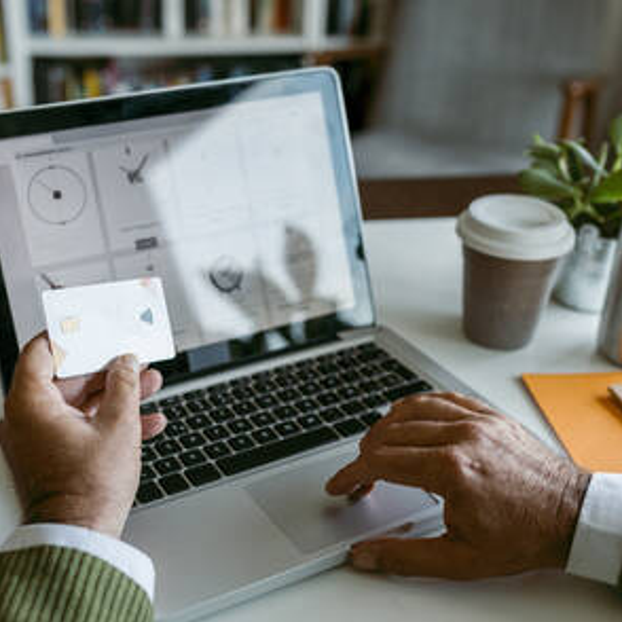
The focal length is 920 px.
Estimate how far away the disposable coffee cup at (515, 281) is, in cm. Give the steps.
Edge pixels: (513, 193), (513, 350)
Real span ≈ 17.7 cm
Apparent span = 350 - 193 = 157 px
Depth = focal length * real span / apparent span = 920 * 17.7 / 157 = 103.7 cm
